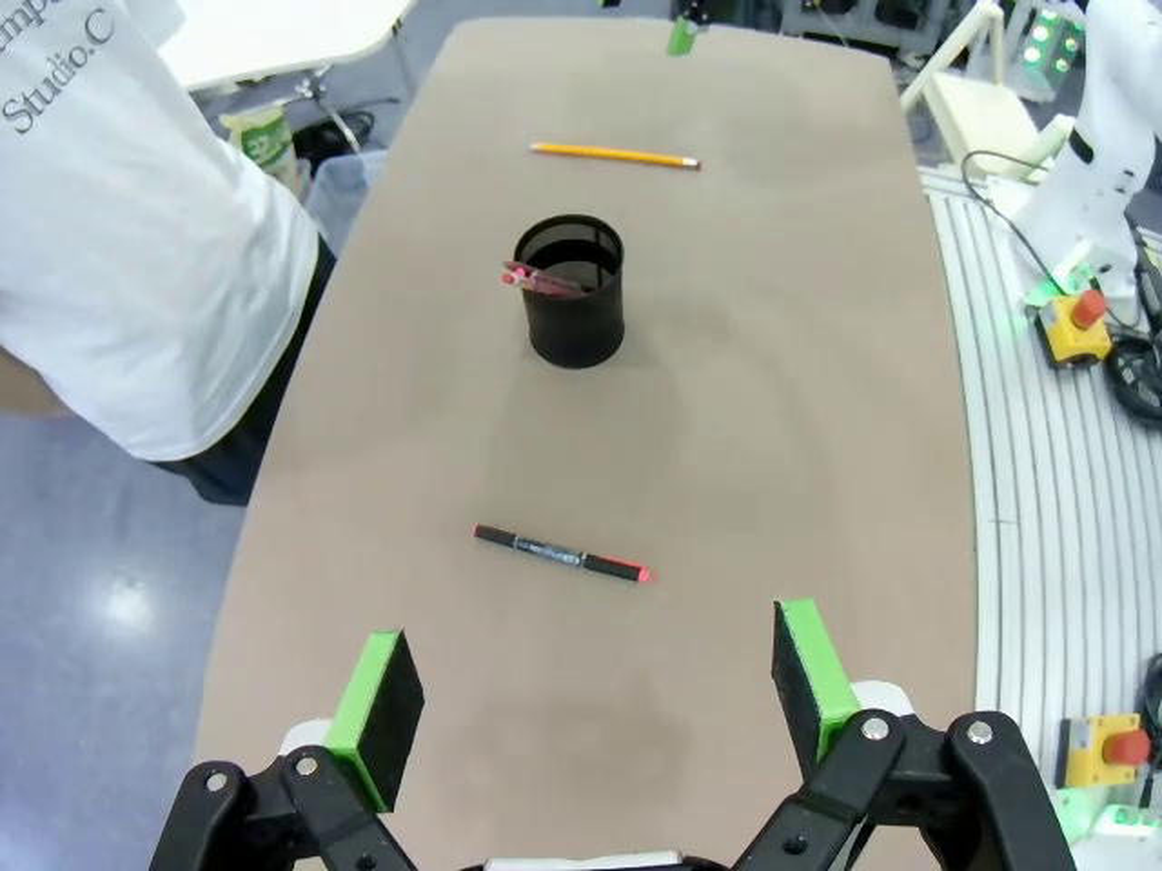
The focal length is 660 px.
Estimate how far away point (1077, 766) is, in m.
0.459
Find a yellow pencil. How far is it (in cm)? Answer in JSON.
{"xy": [538, 146], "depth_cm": 65.7}
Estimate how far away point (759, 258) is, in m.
0.588
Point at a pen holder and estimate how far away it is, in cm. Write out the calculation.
Position in the image: (574, 331)
Opposite edges: (567, 216), (571, 367)
Size in pixels = √((571 − 567)² + (367 − 216)²) = 151 px
Real size ≈ 12.3 cm
Depth = focal length × real size / size in pixels = 660 × 12.3 / 151 = 53.8 cm
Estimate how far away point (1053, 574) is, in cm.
57.9
